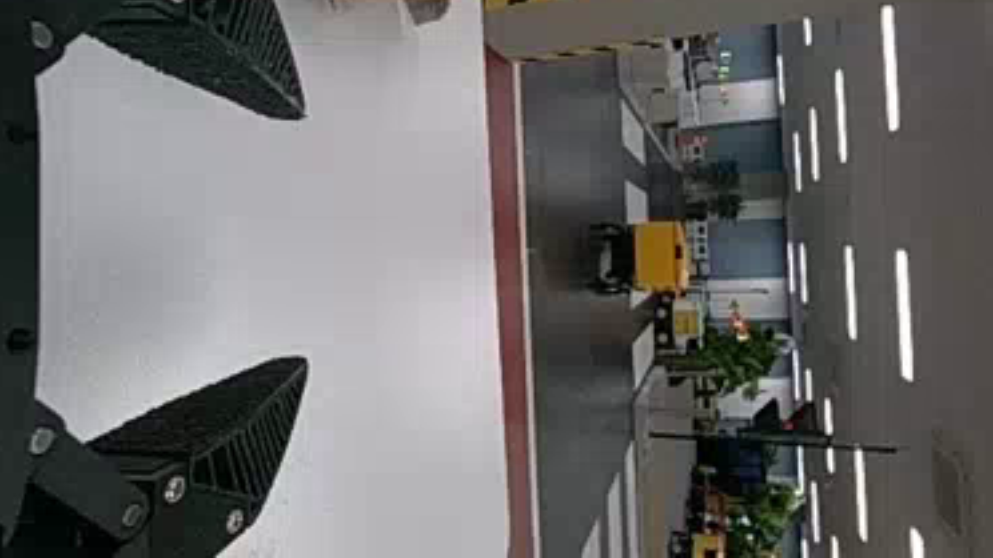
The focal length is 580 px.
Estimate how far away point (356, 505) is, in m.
0.341
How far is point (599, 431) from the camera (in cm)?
475.9
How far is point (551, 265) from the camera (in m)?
3.737
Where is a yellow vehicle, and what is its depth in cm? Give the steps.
Location: (641, 249)
Edge pixels: (641, 225), (641, 289)
Size in the image = 289 - 225 = 64 px
Actual size: about 52.5 cm
Distance = focal length * actual size / size in the image = 580 * 52.5 / 64 = 475.8 cm
